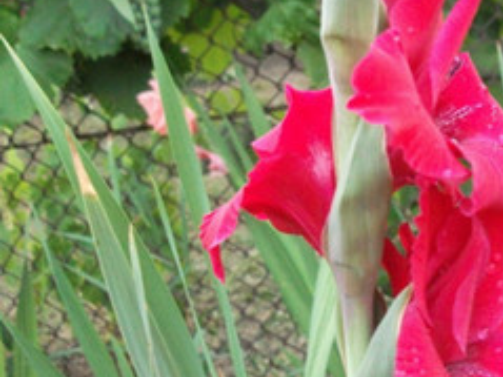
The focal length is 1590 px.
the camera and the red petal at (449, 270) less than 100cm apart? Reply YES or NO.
YES

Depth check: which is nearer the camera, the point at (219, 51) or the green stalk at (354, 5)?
the green stalk at (354, 5)

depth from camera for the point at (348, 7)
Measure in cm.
55cm

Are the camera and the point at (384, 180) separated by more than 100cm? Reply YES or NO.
NO

